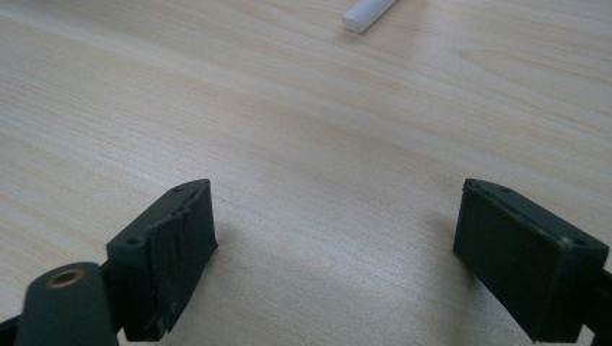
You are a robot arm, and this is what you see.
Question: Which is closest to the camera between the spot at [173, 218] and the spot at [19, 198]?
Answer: spot at [173, 218]

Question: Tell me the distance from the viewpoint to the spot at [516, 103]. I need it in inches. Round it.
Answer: 5

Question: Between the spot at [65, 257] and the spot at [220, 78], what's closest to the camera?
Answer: spot at [65, 257]

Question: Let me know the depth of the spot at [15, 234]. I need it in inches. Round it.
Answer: 4

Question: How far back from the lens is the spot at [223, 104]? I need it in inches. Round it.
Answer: 5

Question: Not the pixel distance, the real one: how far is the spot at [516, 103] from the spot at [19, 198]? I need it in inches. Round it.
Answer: 8

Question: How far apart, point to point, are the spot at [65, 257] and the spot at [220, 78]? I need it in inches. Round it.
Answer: 4

